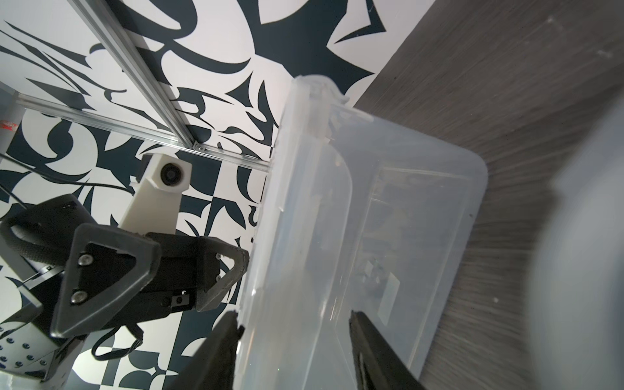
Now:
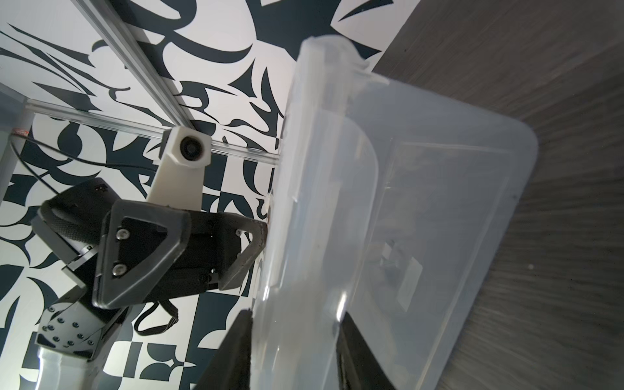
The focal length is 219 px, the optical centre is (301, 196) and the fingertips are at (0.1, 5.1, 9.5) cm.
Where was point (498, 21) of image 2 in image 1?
[473, 67]
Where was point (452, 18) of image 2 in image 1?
[435, 56]
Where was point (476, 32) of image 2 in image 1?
[455, 73]
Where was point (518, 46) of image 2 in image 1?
[488, 92]
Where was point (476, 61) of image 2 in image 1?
[454, 100]
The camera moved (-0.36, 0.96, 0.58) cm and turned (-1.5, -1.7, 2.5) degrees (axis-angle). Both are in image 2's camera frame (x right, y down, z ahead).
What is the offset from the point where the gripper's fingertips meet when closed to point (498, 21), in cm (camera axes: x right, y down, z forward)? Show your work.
Match in image 1: (473, 67)
Lens distortion: small, but non-square pixels can throw off triangulation
Estimated depth ≈ 12.5 cm
Right of the camera ≈ 11.3 cm
Down from the camera ≈ -9.3 cm
From the fingertips = (right, down, depth) - fingertips = (11.3, -9.3, 12.5) - (0.1, 5.1, 9.5) = (11.2, -14.4, 3.0) cm
If I closed now, would that point be between the fingertips? no
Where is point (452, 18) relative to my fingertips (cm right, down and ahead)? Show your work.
Match in image 1: (435, 56)
Lens distortion: small, but non-square pixels can throw off triangulation
Estimated depth ≈ 16.3 cm
Right of the camera ≈ 11.3 cm
Down from the camera ≈ -12.4 cm
From the fingertips = (right, down, depth) - fingertips = (11.3, -12.4, 16.3) - (0.1, 5.1, 9.5) = (11.2, -17.5, 6.8) cm
If I closed now, would that point be between the fingertips? no
